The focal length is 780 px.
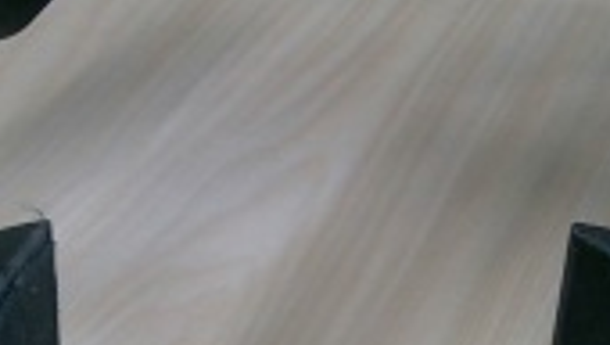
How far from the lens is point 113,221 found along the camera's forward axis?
10.86 inches

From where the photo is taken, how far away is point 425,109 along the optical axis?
0.34 m

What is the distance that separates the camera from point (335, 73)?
34.2 cm

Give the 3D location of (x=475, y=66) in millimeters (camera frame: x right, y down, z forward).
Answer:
(74, -46, 356)

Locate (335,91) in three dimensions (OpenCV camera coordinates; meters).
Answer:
(0.012, -0.034, 0.334)

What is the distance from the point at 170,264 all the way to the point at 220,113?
7.5 cm

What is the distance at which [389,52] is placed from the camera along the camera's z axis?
35.6 cm

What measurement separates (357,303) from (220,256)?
0.05m

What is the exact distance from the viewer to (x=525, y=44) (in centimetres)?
37.0

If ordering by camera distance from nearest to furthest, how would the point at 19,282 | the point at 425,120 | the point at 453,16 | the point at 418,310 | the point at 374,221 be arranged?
the point at 19,282
the point at 418,310
the point at 374,221
the point at 425,120
the point at 453,16

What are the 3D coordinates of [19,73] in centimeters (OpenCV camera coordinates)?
(-11.8, -4.1, 31.5)

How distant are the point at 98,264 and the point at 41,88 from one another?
0.09 metres

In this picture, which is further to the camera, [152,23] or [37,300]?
[152,23]

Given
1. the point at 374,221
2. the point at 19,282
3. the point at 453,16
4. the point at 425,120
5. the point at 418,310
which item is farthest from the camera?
the point at 453,16

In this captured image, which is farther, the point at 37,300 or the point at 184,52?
the point at 184,52

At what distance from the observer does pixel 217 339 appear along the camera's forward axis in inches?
9.93

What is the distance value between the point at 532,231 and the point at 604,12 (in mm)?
148

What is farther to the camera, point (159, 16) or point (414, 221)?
point (159, 16)

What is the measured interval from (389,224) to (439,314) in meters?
0.04

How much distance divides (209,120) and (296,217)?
0.06 metres

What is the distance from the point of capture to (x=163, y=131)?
307 millimetres

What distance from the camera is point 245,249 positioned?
27.6 centimetres

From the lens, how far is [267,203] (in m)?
0.29
